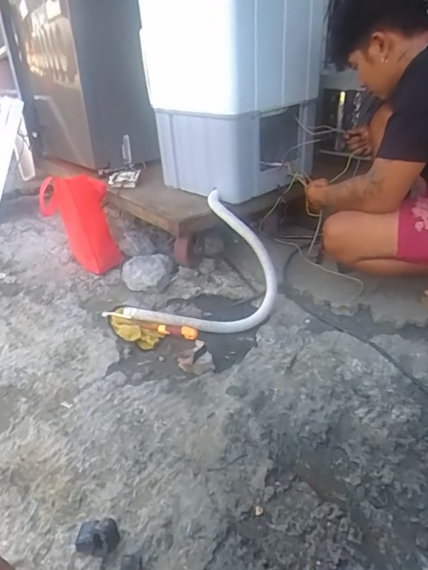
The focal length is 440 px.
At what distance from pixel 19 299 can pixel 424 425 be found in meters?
1.20

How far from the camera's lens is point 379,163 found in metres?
0.98

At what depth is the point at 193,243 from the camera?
145.5cm

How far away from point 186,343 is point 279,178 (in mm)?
633

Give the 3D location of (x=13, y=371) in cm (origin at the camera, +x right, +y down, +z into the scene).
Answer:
(-50.1, 21.6, 110.1)

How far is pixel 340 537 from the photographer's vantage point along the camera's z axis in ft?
2.35

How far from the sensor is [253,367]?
1.07m

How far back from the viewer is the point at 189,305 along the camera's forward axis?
1388 millimetres

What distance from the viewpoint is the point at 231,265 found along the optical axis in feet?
4.93

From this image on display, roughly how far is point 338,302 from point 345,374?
26.2cm

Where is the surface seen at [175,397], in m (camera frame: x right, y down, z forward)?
(-0.088, 0.256, 1.003)

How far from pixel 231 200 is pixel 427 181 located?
622 mm

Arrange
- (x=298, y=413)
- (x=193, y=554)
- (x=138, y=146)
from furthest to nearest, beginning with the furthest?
(x=138, y=146) > (x=298, y=413) > (x=193, y=554)

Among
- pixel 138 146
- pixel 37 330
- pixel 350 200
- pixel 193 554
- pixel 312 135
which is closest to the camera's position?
pixel 193 554

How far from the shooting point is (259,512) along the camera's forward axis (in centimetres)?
76.2

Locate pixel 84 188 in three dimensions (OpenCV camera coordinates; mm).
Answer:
(-426, -316, 1449)

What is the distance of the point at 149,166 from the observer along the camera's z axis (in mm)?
1710

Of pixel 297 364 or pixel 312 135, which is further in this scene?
pixel 312 135

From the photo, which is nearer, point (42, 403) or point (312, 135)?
point (42, 403)

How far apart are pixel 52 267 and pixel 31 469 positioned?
945 mm

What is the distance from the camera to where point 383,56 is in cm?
108.5

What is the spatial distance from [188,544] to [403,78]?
3.285 ft

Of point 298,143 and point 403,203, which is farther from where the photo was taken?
point 298,143
